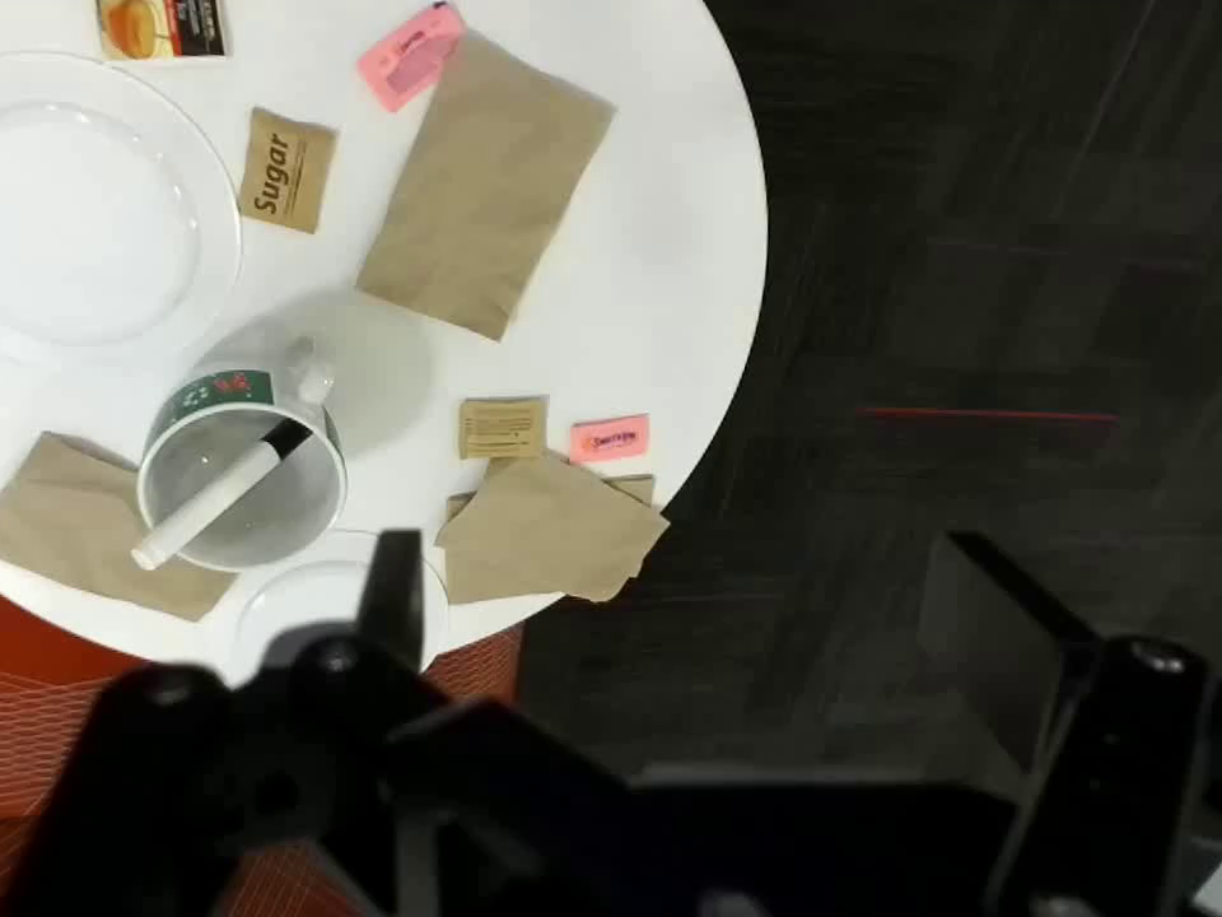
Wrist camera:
In terms of the image's left and right, which way does the white plate seen at x=61, y=223 go to reach the pink sweetener packet seen at x=411, y=54?
right
In the image, should the white marker seen at x=215, y=502 move up or down to reach the white plate seen at x=61, y=223?
up
Tell me whether the small brown packet seen at x=502, y=428 is left or right of the sugar packet seen at x=287, y=173 in the image.
right
Is the sugar packet seen at x=287, y=173 under 0.081 m across? Answer yes or no.
yes
Left or right: which way does the white marker seen at x=215, y=502 travel to reach the small brown packet seen at x=502, y=428 in this shot?
right
